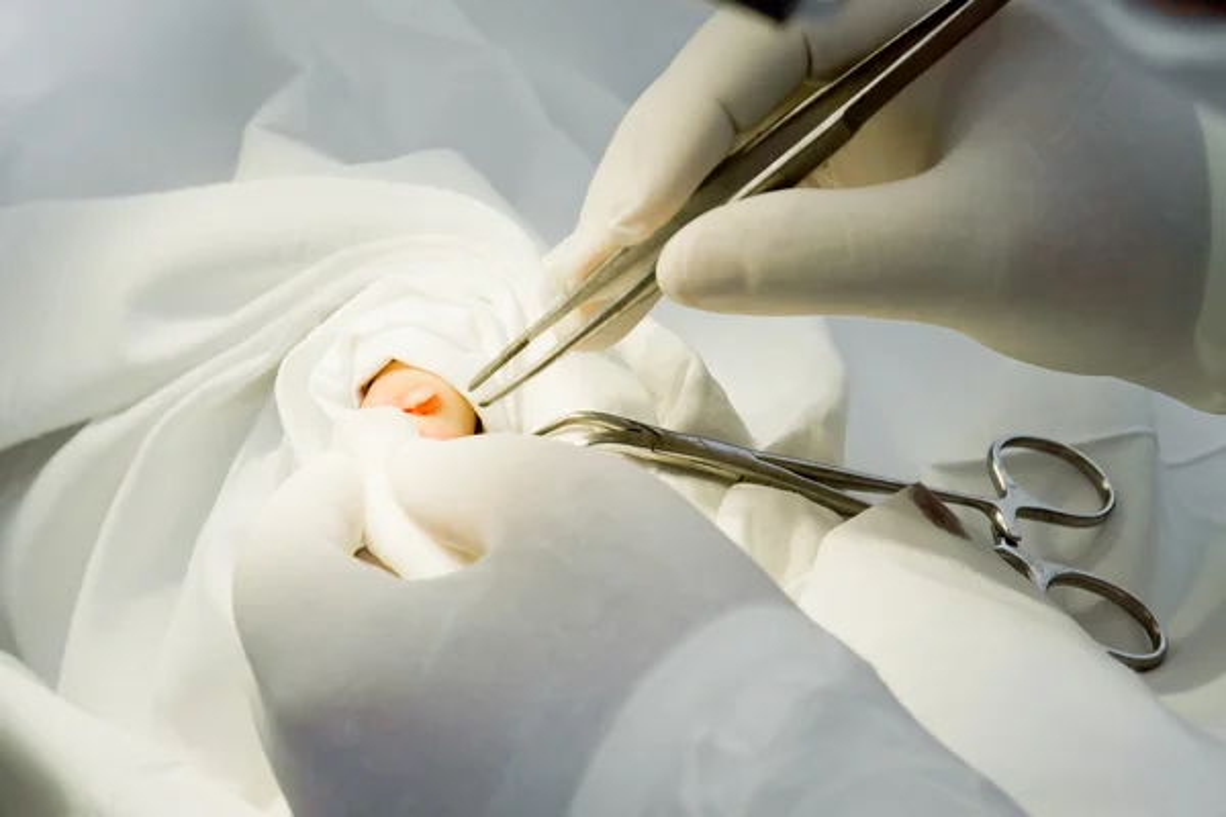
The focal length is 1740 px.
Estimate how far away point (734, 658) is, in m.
0.247
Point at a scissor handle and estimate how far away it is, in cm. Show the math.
Position in the image: (1104, 593)
Edges: (1000, 544), (1167, 650)
Size in the image = sqrt((1167 - 1000)**2 + (650 - 544)**2) = 198 px
Real size ~ 3.8 cm
Depth = focal length * real size / size in the image = 1740 * 3.8 / 198 = 33.4 cm
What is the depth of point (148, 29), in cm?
40.6
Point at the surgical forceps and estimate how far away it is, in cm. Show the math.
Position in the image: (875, 485)
Edges: (550, 423), (1157, 619)
Size in the image = sqrt((1157 - 550)**2 + (619 - 423)**2) = 638 px
Real size ~ 12.0 cm
Depth = focal length * real size / size in the image = 1740 * 12.0 / 638 = 32.7 cm
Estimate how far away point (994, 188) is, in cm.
28.3
